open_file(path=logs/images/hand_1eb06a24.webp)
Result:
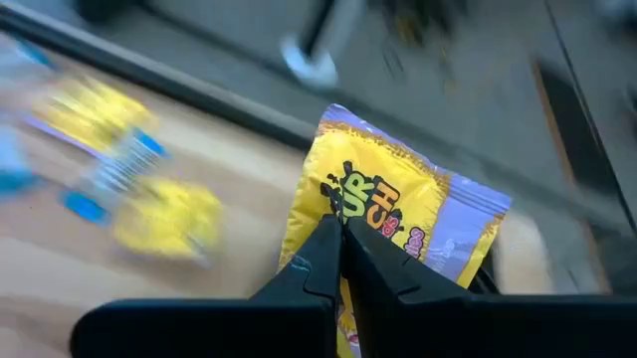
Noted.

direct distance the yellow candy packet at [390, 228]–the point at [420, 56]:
238.6 centimeters
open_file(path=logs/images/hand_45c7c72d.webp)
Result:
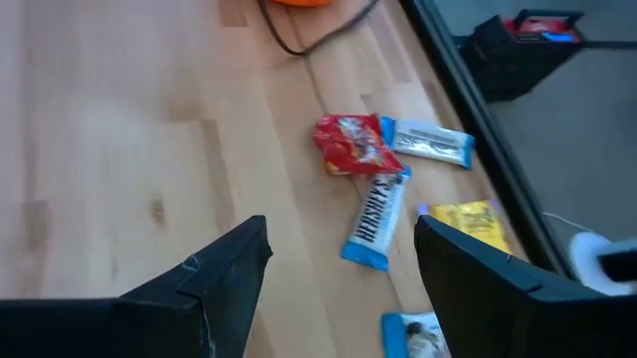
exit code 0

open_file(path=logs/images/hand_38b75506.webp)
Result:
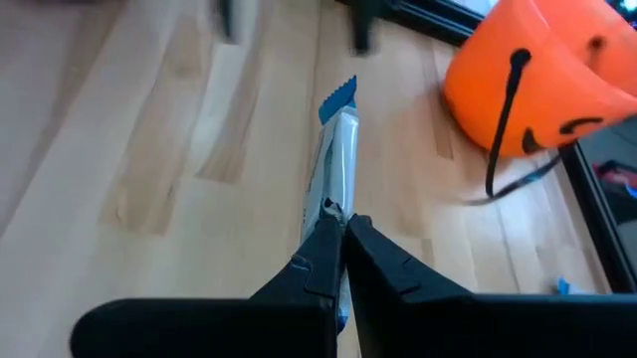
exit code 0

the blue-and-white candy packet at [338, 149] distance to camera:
11.3 centimeters
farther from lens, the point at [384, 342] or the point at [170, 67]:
The point at [170, 67]
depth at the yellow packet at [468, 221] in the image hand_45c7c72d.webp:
26.1 centimeters
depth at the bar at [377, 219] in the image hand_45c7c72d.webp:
24.1 centimeters
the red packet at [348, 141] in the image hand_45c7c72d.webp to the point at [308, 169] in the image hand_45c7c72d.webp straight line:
3.8 centimeters
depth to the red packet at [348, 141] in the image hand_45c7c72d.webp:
25.1 centimeters
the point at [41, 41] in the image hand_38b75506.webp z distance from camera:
25.1 centimeters
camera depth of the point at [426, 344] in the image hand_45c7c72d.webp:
21.3 centimeters
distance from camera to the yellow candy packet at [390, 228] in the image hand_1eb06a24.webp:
11.6 centimeters
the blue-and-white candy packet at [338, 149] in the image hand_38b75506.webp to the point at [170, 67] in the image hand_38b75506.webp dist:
23.2 centimeters
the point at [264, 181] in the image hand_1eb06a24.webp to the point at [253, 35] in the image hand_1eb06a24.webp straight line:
161.2 centimeters
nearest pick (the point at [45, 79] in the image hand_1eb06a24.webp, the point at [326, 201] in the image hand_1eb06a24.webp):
The point at [326, 201] in the image hand_1eb06a24.webp
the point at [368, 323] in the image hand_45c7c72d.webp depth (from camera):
21.7 centimeters
